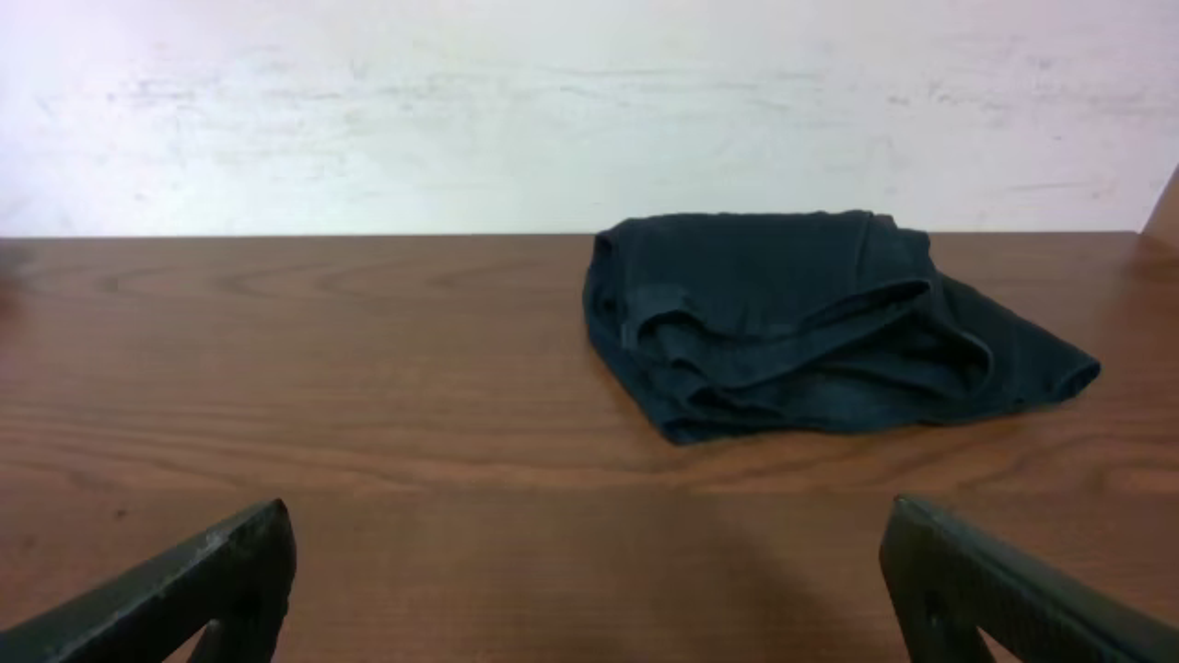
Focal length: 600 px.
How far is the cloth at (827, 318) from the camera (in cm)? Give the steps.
Real size ≈ 28.7 cm
Endpoints: (589, 334), (1003, 307)
Size in the image = sqrt((1003 - 589)^2 + (334 - 307)^2) = 415 px
Distance = focal length * real size / size in the image = 600 * 28.7 / 415 = 41.5 cm
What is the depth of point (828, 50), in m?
0.522
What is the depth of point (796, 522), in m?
0.300
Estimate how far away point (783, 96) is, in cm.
54.2
